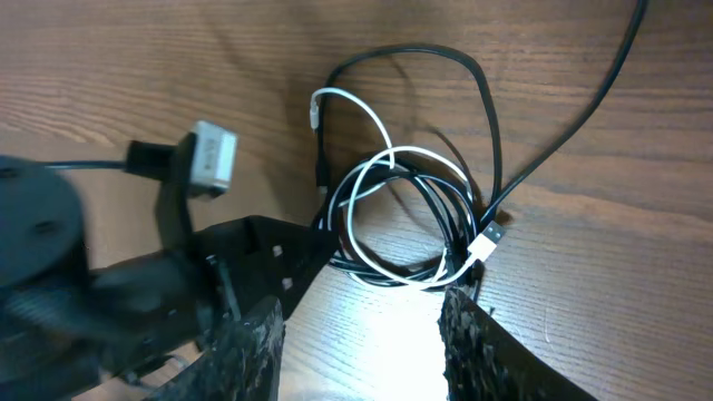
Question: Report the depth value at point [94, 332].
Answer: 15.4 centimetres

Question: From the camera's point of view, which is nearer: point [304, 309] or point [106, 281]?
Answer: point [106, 281]

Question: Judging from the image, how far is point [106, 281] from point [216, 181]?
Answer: 7.6 centimetres

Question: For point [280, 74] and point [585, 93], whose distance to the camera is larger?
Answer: point [280, 74]

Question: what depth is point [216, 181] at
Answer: 21.7 centimetres

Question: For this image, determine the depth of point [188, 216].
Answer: 20.7 centimetres

